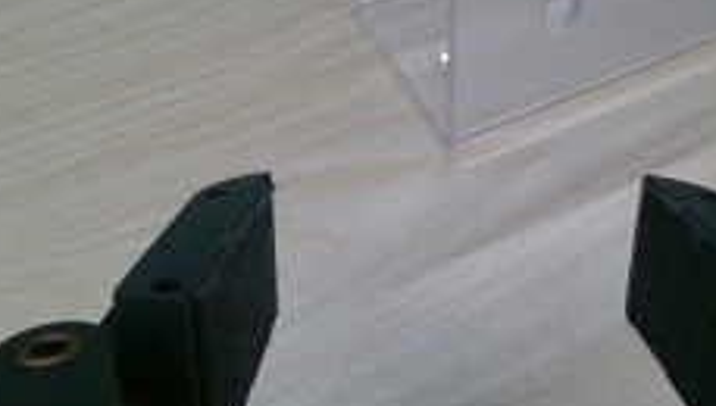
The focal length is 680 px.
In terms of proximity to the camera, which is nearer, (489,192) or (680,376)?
(680,376)

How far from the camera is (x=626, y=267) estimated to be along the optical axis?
0.499 feet

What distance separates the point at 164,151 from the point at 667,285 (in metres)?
0.137

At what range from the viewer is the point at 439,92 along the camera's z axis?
0.188 metres

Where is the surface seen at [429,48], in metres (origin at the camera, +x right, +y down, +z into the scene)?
(0.021, -0.045, 0.198)

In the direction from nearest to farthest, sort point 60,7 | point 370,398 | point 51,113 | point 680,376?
point 680,376, point 370,398, point 51,113, point 60,7

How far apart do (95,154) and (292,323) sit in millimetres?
77

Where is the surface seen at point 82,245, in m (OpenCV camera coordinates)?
(-0.067, 0.011, 0.171)

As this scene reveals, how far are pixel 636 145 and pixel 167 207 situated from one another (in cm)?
12.2

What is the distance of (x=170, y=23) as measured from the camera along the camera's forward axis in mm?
218

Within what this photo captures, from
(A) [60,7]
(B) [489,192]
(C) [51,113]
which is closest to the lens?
(B) [489,192]

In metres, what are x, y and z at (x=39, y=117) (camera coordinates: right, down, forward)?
(-0.089, -0.024, 0.199)

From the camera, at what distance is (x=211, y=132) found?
7.45 inches

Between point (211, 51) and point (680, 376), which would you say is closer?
point (680, 376)

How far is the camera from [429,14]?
0.207m

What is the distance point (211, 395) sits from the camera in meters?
0.078

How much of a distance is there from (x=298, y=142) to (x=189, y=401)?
0.114m

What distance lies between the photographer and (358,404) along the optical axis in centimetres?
14.1

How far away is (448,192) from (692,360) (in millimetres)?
90

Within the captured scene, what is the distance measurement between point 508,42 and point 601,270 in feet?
0.186

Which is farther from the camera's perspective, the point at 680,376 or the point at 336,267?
the point at 336,267

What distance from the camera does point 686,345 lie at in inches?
3.42

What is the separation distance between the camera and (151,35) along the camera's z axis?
21.5 centimetres
